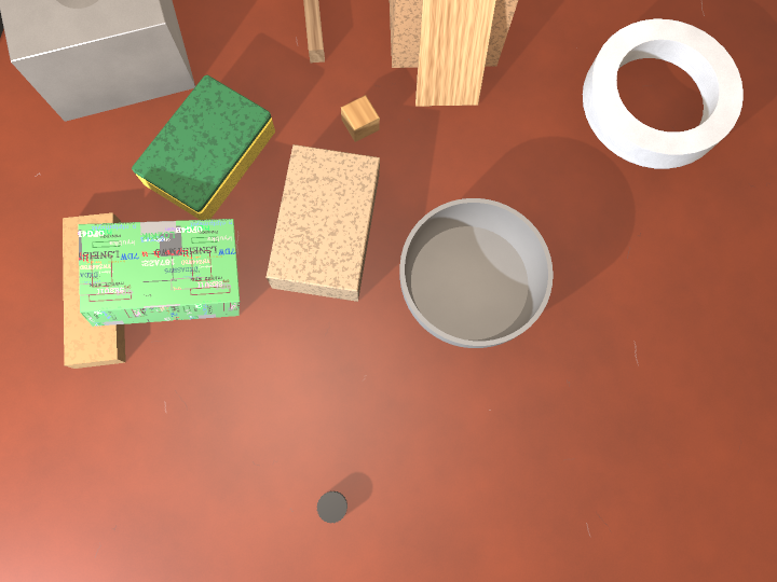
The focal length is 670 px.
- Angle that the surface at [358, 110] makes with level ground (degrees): 0
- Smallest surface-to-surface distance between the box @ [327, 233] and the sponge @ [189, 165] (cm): 2.7
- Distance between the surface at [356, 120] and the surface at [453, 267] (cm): 12.7
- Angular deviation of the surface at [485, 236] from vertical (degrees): 89
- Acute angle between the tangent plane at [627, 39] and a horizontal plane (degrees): 0
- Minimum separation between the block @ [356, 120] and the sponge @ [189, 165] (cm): 5.0
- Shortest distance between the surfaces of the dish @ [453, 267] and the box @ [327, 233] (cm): 2.5
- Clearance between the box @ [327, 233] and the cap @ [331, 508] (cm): 12.8
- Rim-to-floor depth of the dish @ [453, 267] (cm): 3.1
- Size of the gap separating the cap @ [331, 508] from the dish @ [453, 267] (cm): 11.8
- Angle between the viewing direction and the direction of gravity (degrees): 14
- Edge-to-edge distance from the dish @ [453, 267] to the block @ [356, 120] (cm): 8.5
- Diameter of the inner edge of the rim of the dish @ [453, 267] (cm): 9.4
